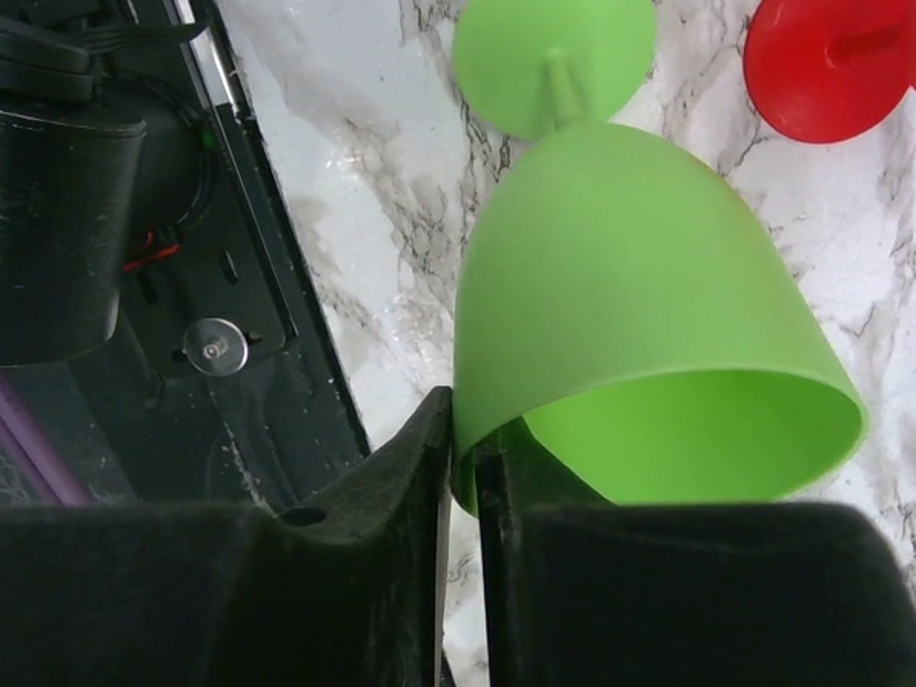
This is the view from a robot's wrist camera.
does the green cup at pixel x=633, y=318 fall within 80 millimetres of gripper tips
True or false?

True.

